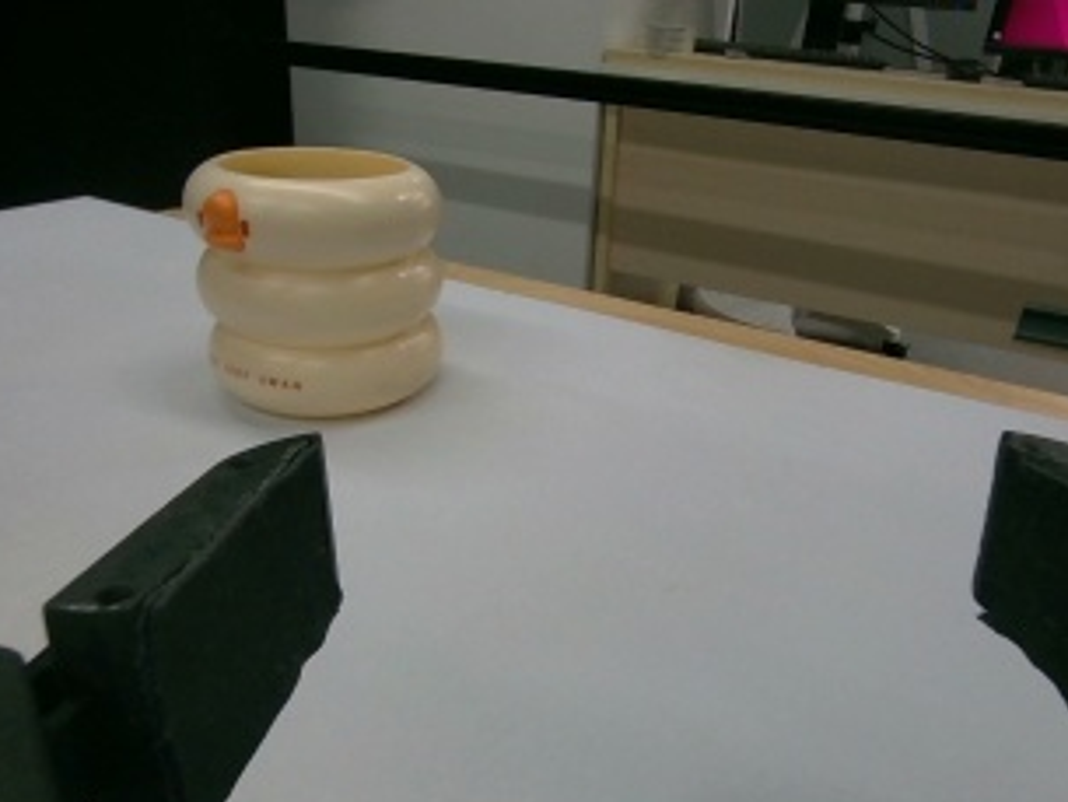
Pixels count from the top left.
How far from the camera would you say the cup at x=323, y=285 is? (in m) 0.296 m
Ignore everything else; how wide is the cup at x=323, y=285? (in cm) 9.6 cm
